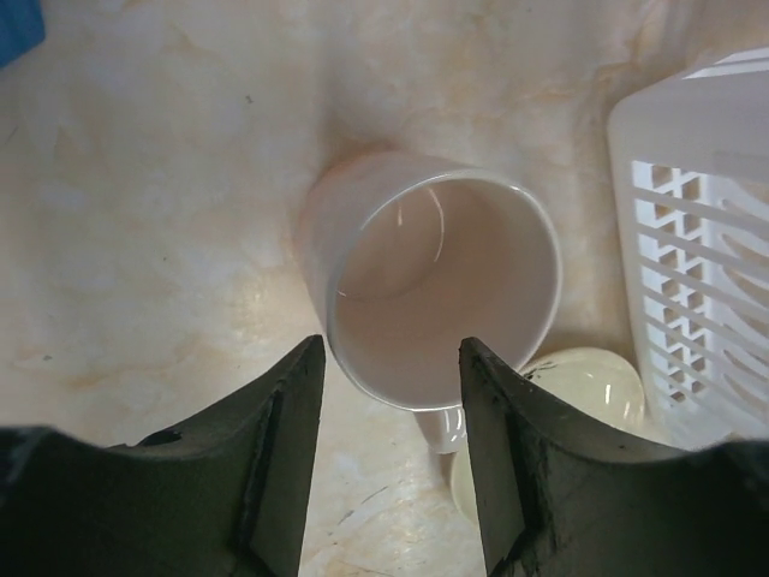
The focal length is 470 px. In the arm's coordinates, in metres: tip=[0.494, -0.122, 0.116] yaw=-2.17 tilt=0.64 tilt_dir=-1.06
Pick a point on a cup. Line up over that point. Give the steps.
Cup: pixel (425, 253)
Where the gripper would land: (335, 272)
Gap right in the image ≈ 0.049 m
Gap up in the image ≈ 0.007 m
Image right, in the arm's axes = (cos(yaw), sin(yaw)) = (cos(-2.17), sin(-2.17)) = (-0.564, -0.826)
Image up, in the arm's axes = (-sin(yaw), cos(yaw)) = (0.826, -0.564)
Move = gap right · image right + gap up · image up = 0.049 · (-0.564, -0.826) + 0.007 · (0.826, -0.564) = (-0.022, -0.044) m
Goal = tip + move = (0.494, -0.122) + (-0.022, -0.044) = (0.472, -0.166) m
Distance to move = √((-0.022)² + (-0.044)²) = 0.049 m
Lined up before moving (within 0.02 m)? 0.049 ≥ 0.02, so no
